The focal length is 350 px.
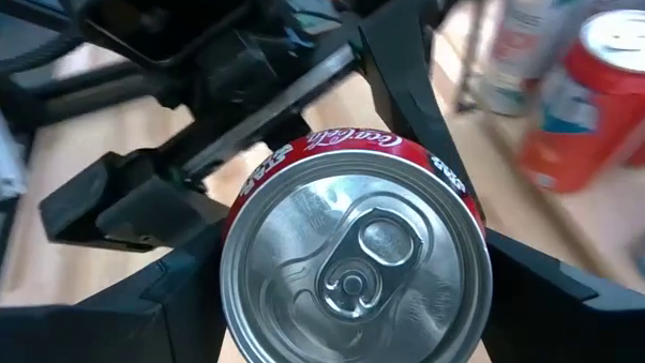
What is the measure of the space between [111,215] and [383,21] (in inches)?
4.49

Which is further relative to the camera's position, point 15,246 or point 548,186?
point 15,246

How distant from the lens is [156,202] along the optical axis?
12.1 cm

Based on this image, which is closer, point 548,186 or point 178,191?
point 178,191

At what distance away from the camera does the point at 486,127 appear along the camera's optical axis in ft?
1.24

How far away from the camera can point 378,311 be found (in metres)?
0.07

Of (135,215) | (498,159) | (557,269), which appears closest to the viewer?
(557,269)

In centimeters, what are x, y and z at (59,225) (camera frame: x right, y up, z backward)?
(-9.3, -1.6, -12.2)

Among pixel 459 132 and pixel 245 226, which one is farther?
pixel 459 132

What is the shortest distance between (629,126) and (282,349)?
244mm

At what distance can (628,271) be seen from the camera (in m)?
0.24

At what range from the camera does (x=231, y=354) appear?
294mm

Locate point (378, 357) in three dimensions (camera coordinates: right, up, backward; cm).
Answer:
(1.2, -3.7, -7.4)

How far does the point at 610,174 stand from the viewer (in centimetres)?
28.4

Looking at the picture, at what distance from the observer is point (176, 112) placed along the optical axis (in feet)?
1.52

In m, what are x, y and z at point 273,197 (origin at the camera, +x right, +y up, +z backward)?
(-0.011, -0.003, -0.076)

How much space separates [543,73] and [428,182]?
0.884ft

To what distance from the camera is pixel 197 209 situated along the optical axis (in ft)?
0.42

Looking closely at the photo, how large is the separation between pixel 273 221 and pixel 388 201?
1.00 inches

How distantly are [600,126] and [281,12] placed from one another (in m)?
0.21

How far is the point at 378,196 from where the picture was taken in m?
0.07

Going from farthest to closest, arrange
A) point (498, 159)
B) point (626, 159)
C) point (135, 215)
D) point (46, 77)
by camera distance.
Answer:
point (46, 77) > point (498, 159) > point (626, 159) > point (135, 215)

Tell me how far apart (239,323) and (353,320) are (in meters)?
0.03
